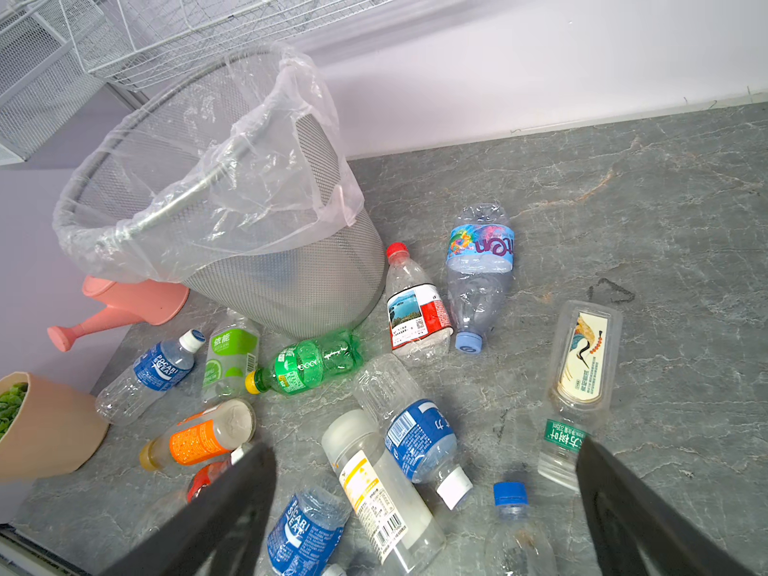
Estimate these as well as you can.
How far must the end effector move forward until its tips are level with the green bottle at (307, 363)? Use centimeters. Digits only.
26
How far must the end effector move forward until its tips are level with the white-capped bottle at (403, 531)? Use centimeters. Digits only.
10
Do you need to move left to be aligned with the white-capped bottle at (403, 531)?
Yes
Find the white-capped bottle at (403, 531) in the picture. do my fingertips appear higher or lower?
Higher
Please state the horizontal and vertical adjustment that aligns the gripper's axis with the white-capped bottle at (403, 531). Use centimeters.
left: 2; down: 23
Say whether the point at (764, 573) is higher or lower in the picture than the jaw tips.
Lower
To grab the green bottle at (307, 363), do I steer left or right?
left
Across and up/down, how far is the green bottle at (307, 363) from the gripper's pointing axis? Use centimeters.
left: 15; down: 18
